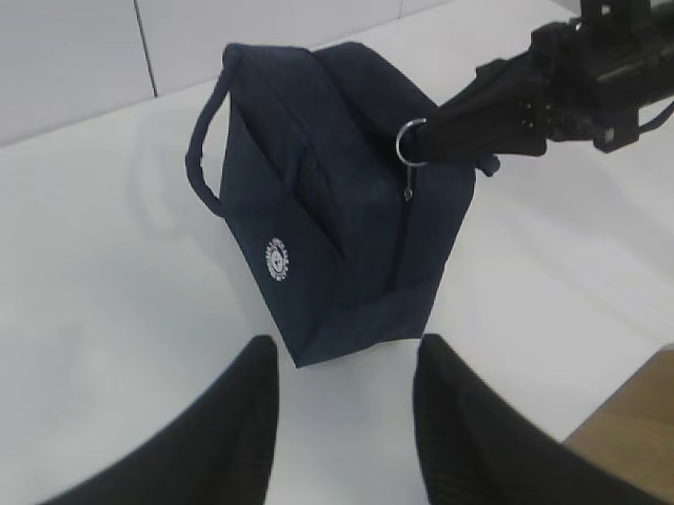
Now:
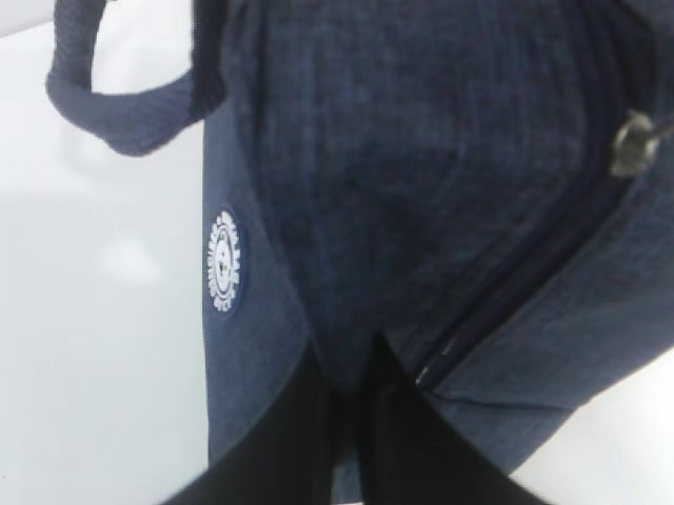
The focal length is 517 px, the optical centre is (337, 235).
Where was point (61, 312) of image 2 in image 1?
[158, 276]
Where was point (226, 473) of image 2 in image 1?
on the gripper
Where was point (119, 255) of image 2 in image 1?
[185, 247]
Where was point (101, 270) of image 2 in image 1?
[176, 255]
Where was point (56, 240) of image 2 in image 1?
[146, 240]
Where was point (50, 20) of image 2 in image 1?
[111, 115]
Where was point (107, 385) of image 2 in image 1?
[192, 309]
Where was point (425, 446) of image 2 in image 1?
on the gripper
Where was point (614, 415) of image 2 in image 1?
[444, 307]
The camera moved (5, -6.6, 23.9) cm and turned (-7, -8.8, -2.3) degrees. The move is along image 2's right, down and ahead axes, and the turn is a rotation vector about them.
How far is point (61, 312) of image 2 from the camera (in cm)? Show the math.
In image 1: (158, 276)
Lens distortion: small
Without the rotation = (158, 276) rotated by (7, 8.8, 2.3) degrees = (243, 207)
Parallax in x = 243 - 61 = 182 px
Pixels from centre = 243 - 337 = -94 px
Depth = (focal length * move right - pixels from centre * move ahead) / parallax = (517 * 5 - (-94) * 23.9) / 182 = (2585 - (-2246.6)) / 182 = 4831.6 / 182 = 26.5 cm
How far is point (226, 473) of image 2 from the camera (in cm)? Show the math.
In image 1: it moves with the camera, so can't triangulate
Estimated depth: about 6.8 cm
